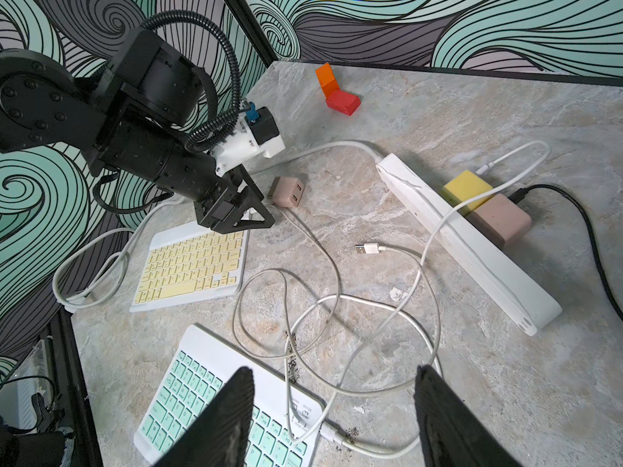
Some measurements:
**To put the power strip at the image centre by turning the camera, should the camera turn right or left?**
right

**To drag the power strip away from the centre of the photo, which way should it be pulled, left or right?**
right

**Sharing only one half of the picture, left or right, which half would mostly leave out the yellow keyboard at pixel <193, 268>?**
right

